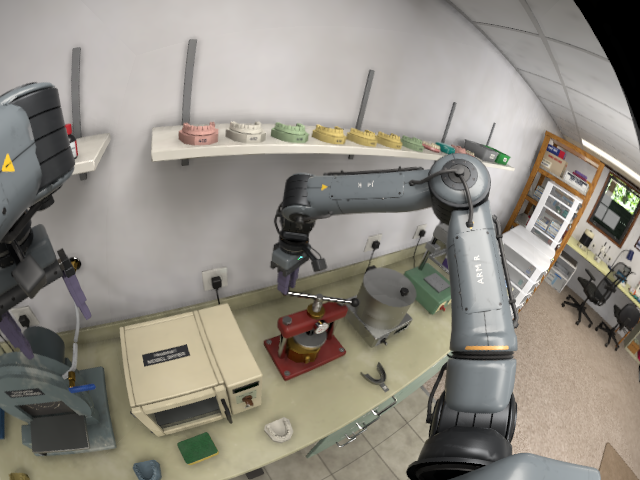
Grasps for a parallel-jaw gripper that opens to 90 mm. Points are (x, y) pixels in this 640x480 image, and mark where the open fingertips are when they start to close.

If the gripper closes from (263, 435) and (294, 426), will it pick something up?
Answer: Yes

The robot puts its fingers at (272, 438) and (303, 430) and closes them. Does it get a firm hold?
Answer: No

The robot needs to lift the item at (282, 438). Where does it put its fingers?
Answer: [[276, 417], [282, 445]]

